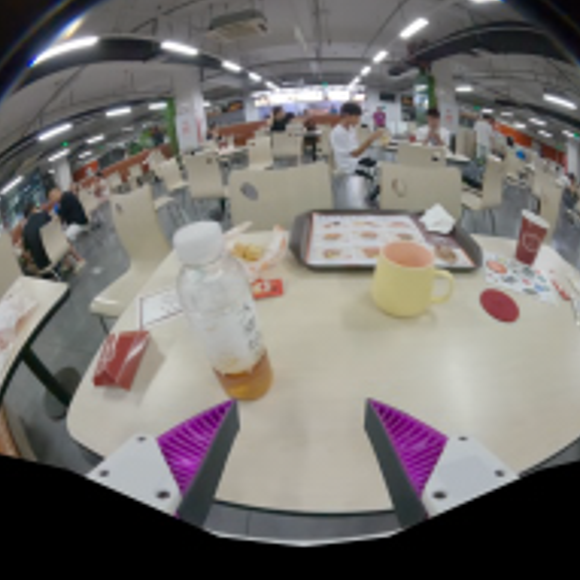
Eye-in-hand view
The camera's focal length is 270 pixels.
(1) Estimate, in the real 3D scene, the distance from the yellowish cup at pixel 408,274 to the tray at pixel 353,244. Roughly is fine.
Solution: 24 cm
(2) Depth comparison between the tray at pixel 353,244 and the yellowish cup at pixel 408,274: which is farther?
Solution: The tray
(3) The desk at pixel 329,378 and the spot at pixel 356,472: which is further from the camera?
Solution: The desk at pixel 329,378
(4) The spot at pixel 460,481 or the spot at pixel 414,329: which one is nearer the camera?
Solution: The spot at pixel 460,481
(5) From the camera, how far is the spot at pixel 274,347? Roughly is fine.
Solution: 37 cm
